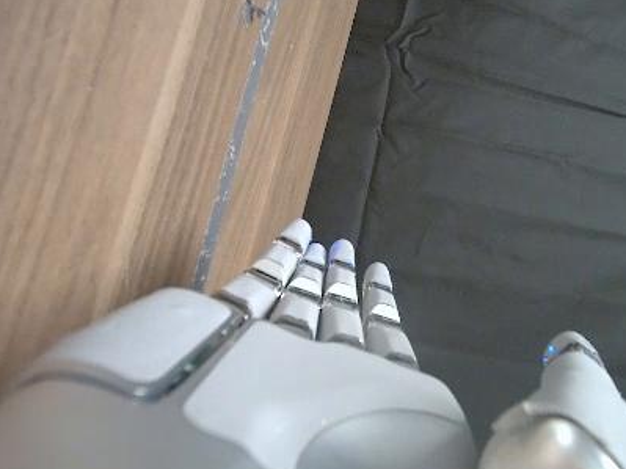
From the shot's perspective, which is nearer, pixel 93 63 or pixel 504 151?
pixel 93 63

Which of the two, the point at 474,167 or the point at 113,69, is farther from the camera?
the point at 474,167

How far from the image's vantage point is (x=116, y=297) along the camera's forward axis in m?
0.176

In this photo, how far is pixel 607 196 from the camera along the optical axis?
0.462 meters

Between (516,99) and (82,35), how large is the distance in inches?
21.35

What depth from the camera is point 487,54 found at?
0.506m

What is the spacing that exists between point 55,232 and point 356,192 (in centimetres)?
41.3

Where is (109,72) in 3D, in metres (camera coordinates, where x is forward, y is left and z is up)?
(0.145, 0.070, 0.053)

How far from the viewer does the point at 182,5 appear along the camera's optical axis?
175 mm

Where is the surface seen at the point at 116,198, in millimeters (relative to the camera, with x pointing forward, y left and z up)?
(163, 78, 13)

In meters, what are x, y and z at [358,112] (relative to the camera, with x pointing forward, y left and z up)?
(0.527, -0.072, 0.167)

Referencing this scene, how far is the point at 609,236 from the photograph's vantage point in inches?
18.00

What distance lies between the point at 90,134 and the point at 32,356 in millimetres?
75

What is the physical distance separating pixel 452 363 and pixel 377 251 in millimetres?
190

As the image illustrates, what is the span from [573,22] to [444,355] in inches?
20.13

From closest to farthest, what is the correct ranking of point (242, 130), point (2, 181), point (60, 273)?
point (2, 181) < point (60, 273) < point (242, 130)

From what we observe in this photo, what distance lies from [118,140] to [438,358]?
46.3 cm

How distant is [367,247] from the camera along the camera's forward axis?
50.8 centimetres

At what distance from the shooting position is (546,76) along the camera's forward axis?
19.32 inches

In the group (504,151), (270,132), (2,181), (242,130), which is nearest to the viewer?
(2,181)

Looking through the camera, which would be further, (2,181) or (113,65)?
(113,65)

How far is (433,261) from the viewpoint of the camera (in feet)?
1.617

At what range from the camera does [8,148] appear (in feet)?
0.389
